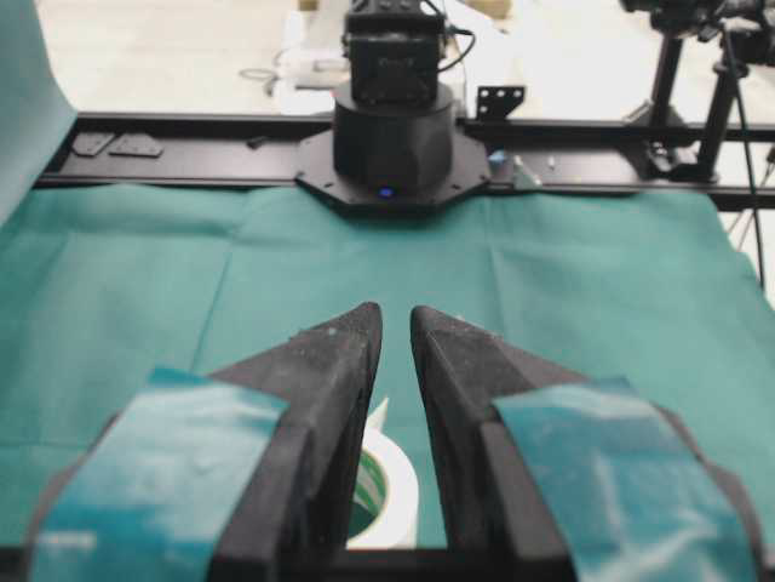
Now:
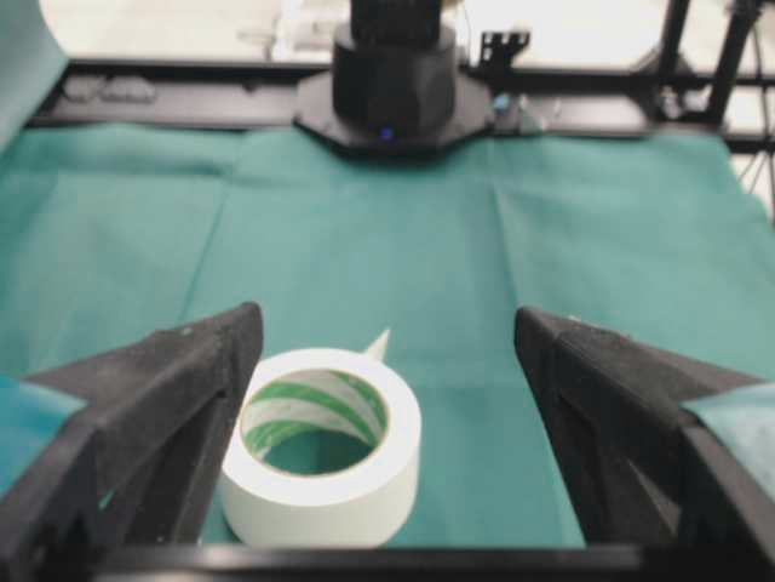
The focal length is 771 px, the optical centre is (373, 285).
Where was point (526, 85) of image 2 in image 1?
[521, 138]
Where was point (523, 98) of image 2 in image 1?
[519, 154]
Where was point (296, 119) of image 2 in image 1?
[297, 177]
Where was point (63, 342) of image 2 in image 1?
[75, 408]
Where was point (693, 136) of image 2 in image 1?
[683, 191]
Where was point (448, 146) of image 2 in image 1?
[446, 204]
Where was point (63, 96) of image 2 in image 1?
[72, 151]
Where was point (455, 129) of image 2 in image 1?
[452, 186]
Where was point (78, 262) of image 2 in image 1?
[88, 325]
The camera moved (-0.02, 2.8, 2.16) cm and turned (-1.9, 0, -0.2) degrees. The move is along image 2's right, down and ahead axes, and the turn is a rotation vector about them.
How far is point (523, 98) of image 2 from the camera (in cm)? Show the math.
Match in image 1: (519, 154)
Lens distortion: small
Corrected for the turn = (519, 154) rotated by (1.9, 0, 0.2) degrees = (520, 128)
Parallax in y = 128 - 98 = 30 px
Pixels from centre = 128 - 285 = -157 px
Depth = (focal length * move down - pixels from centre * move ahead) / parallax = (771 * 2.8 - (-157) * 2.16) / 30 = (2158.8 - (-339.12)) / 30 = 2497.92 / 30 = 83.3 cm
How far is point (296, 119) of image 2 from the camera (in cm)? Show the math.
Match in image 1: (297, 177)
Lens distortion: small
Corrected for the turn = (297, 177) rotated by (1.9, 0, 0.2) degrees = (297, 151)
Parallax in y = 151 - 119 = 32 px
Pixels from centre = 151 - 285 = -134 px
Depth = (focal length * move down - pixels from centre * move ahead) / parallax = (771 * 2.8 - (-134) * 2.16) / 32 = (2158.8 - (-289.44)) / 32 = 2448.24 / 32 = 76.5 cm
